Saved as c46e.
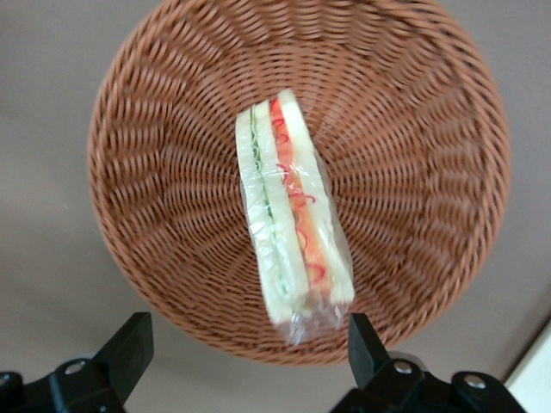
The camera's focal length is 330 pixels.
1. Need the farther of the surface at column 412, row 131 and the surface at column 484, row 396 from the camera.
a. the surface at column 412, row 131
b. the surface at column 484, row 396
a
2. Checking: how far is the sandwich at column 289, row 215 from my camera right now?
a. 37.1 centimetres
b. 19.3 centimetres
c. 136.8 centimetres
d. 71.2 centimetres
b
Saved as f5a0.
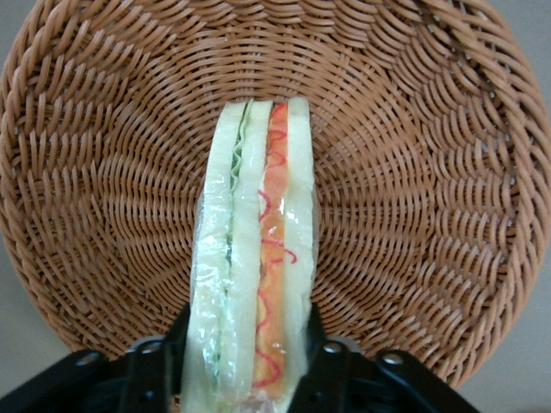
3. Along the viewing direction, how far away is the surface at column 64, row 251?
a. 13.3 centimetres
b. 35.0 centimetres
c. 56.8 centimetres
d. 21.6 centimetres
d
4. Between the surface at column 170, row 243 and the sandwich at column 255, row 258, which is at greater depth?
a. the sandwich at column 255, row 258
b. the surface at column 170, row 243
b
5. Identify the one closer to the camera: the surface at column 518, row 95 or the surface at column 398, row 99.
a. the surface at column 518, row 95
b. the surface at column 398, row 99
a
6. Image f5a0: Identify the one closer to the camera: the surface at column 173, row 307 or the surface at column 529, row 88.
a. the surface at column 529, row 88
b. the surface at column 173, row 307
a
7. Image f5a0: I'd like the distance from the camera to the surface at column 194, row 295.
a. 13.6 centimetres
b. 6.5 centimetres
a
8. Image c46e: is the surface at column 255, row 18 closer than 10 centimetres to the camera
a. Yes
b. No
b
